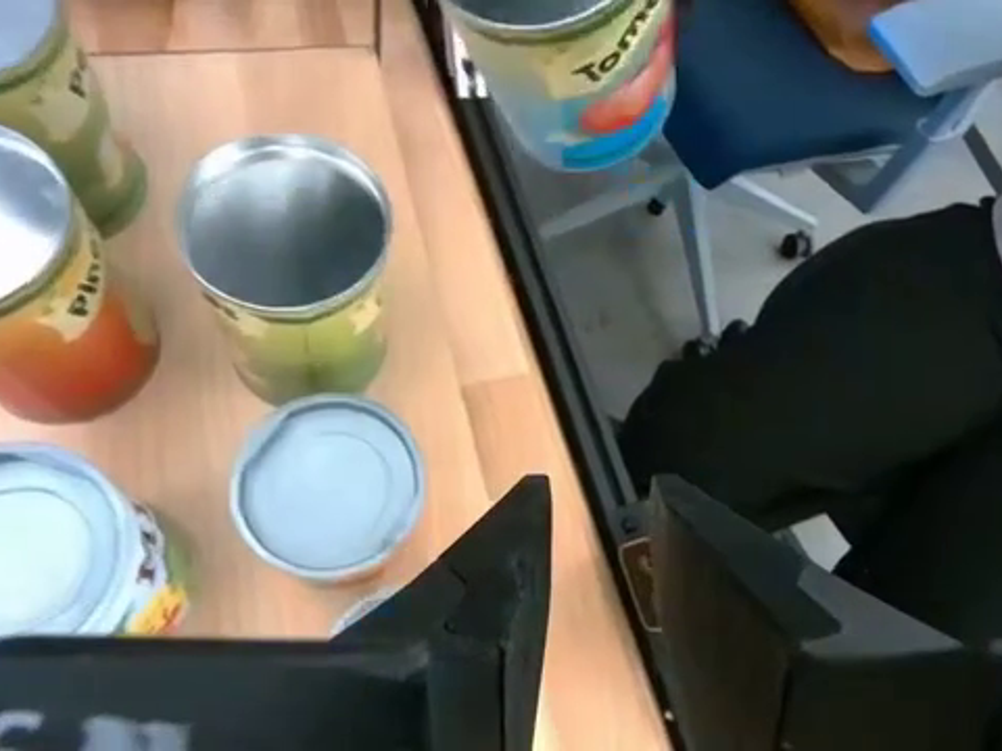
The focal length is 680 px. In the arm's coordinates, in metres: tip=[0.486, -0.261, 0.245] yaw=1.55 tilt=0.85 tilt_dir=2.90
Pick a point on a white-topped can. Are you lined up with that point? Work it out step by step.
White-topped can: pixel (11, 549)
Going straight down, the gripper lands at: (448, 638)
Offset right in the image ≈ -0.132 m
Offset up in the image ≈ 0.011 m
Image right, in the arm's axes = (cos(yaw), sin(yaw)) = (cos(1.55), sin(1.55)) = (0.021, 1.000)
Image up, in the arm's axes = (-sin(yaw), cos(yaw)) = (-1.000, 0.021)
Move = offset right · image right + offset up · image up = -0.132 · (0.021, 1.000) + 0.011 · (-1.000, 0.021) = (-0.014, -0.132) m
Goal = tip + move = (0.486, -0.261) + (-0.014, -0.132) = (0.472, -0.393) m
Length of the move = √((-0.014)² + (-0.132)²) = 0.133 m
Lined up (within 0.02 m)? 0.133 ≥ 0.02, so no
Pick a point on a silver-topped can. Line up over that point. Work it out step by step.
Silver-topped can: pixel (284, 205)
Going straight down, the gripper lands at: (448, 638)
Offset right in the image ≈ -0.073 m
Offset up in the image ≈ 0.118 m
Image right, in the arm's axes = (cos(yaw), sin(yaw)) = (cos(1.55), sin(1.55)) = (0.021, 1.000)
Image up, in the arm's axes = (-sin(yaw), cos(yaw)) = (-1.000, 0.021)
Move = offset right · image right + offset up · image up = -0.073 · (0.021, 1.000) + 0.118 · (-1.000, 0.021) = (-0.120, -0.071) m
Goal = tip + move = (0.486, -0.261) + (-0.120, -0.071) = (0.366, -0.332) m
Length of the move = √((-0.120)² + (-0.071)²) = 0.139 m
Lined up before moving (within 0.02 m)? 0.139 ≥ 0.02, so no
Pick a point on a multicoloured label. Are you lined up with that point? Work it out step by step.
Multicoloured label: pixel (581, 84)
Going straight down, the gripper lands at: (448, 638)
Offset right in the image ≈ 0.006 m
Offset up in the image ≈ 0.116 m
Image right, in the arm's axes = (cos(yaw), sin(yaw)) = (cos(1.55), sin(1.55)) = (0.021, 1.000)
Image up, in the arm's axes = (-sin(yaw), cos(yaw)) = (-1.000, 0.021)
Move = offset right · image right + offset up · image up = 0.006 · (0.021, 1.000) + 0.116 · (-1.000, 0.021) = (-0.116, 0.008) m
Goal = tip + move = (0.486, -0.261) + (-0.116, 0.008) = (0.370, -0.253) m
Length of the move = √((-0.116)² + 0.008²) = 0.116 m
Lined up (within 0.02 m)? 0.116 ≥ 0.02, so no
